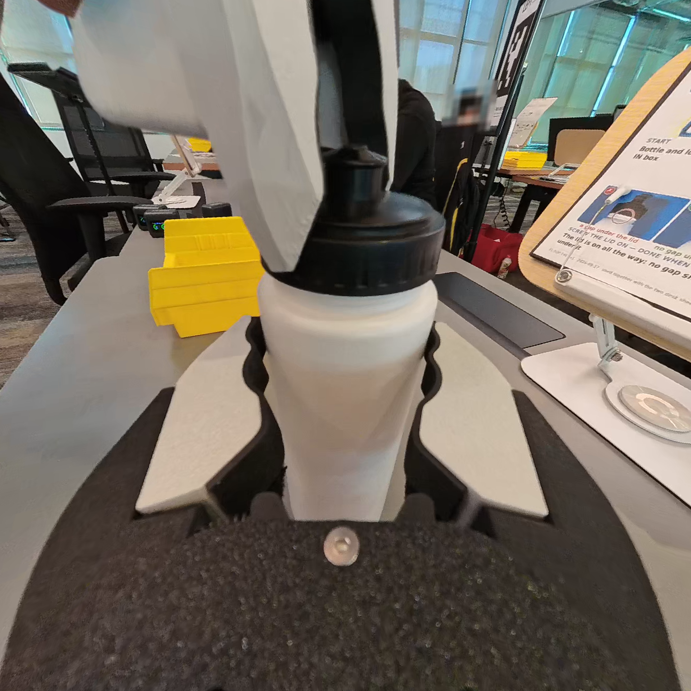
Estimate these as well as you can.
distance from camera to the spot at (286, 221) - 7 centimetres.
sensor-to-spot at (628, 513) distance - 23 centimetres.
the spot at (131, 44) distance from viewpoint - 6 centimetres.
